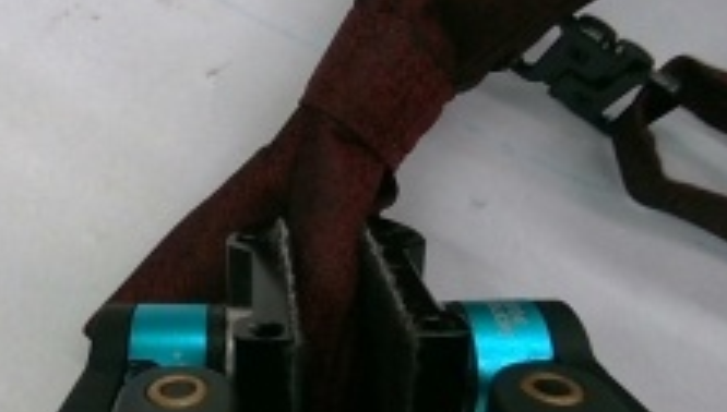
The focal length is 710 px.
From the viewpoint of this photo, pixel <561, 8> is 10.0 centimeters away.
Of the pair pixel <312, 194> and pixel <476, 174>, the one farther out is pixel <476, 174>.
Pixel <561, 263> lies at roughly 11.6 centimeters from the camera.
